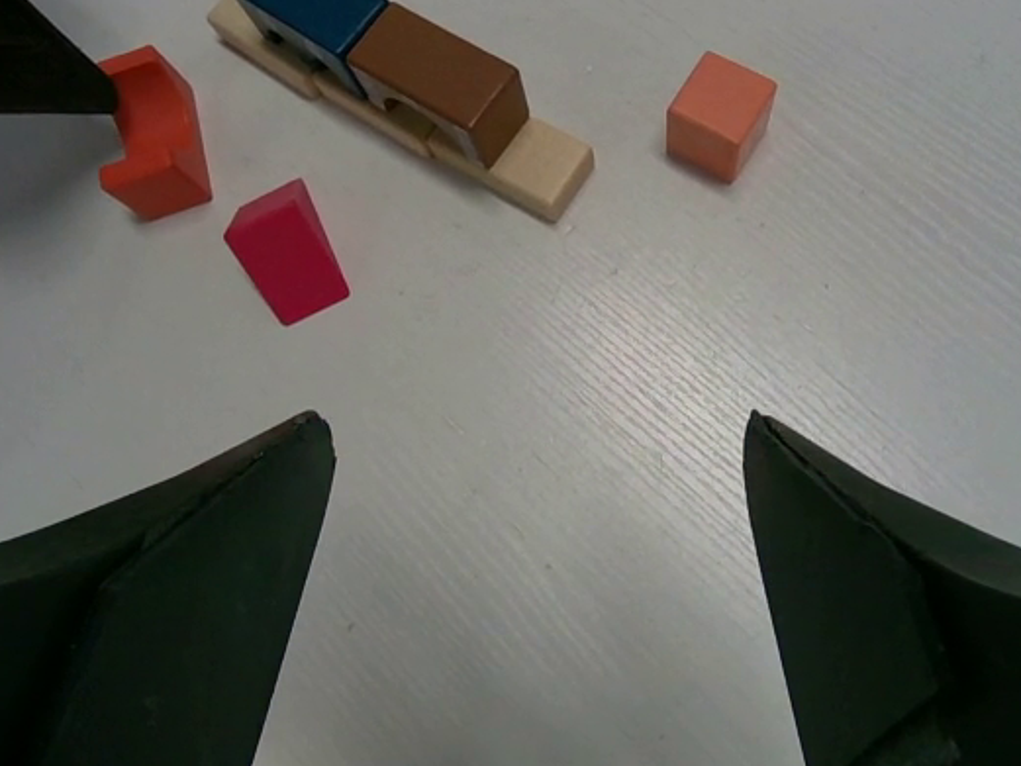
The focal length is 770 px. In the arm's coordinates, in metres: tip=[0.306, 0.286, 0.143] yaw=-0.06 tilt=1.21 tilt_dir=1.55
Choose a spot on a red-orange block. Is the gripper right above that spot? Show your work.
Red-orange block: at (718, 112)
Going straight down, the gripper lands at: (586, 510)
Error right in the picture ≈ 0.051 m
Error up in the picture ≈ 0.135 m
Picture right, in the arm's axes = (cos(yaw), sin(yaw)) = (cos(-0.06), sin(-0.06)) = (0.998, -0.060)
Picture up, in the arm's axes = (-sin(yaw), cos(yaw)) = (0.060, 0.998)
Move = error right × picture right + error up × picture up = 0.051 × (0.998, -0.060) + 0.135 × (0.060, 0.998) = (0.059, 0.132) m
New position = tip + move = (0.306, 0.286) + (0.059, 0.132) = (0.365, 0.418) m
Length of the move = √(0.059² + 0.132²) = 0.145 m
Lined up (within 0.02 m)? 0.145 ≥ 0.02, so no
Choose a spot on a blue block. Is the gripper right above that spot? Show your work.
Blue block: at (308, 4)
Going straight down, the gripper lands at: (586, 510)
Error right in the picture ≈ -0.100 m
Error up in the picture ≈ 0.180 m
Picture right, in the arm's axes = (cos(yaw), sin(yaw)) = (cos(-0.06), sin(-0.06)) = (0.998, -0.060)
Picture up, in the arm's axes = (-sin(yaw), cos(yaw)) = (0.060, 0.998)
Move = error right × picture right + error up × picture up = -0.100 × (0.998, -0.060) + 0.180 × (0.060, 0.998) = (-0.089, 0.186) m
New position = tip + move = (0.306, 0.286) + (-0.089, 0.186) = (0.217, 0.472) m
Length of the move = √((-0.089)² + 0.186²) = 0.206 m
Lined up (within 0.02 m)? 0.206 ≥ 0.02, so no
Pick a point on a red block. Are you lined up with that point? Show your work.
Red block: at (279, 239)
Going straight down, the gripper lands at: (586, 510)
Error right in the picture ≈ -0.112 m
Error up in the picture ≈ 0.096 m
Picture right, in the arm's axes = (cos(yaw), sin(yaw)) = (cos(-0.06), sin(-0.06)) = (0.998, -0.060)
Picture up, in the arm's axes = (-sin(yaw), cos(yaw)) = (0.060, 0.998)
Move = error right × picture right + error up × picture up = -0.112 × (0.998, -0.060) + 0.096 × (0.060, 0.998) = (-0.106, 0.103) m
New position = tip + move = (0.306, 0.286) + (-0.106, 0.103) = (0.200, 0.389) m
Length of the move = √((-0.106)² + 0.103²) = 0.148 m
Lined up (within 0.02 m)? 0.148 ≥ 0.02, so no
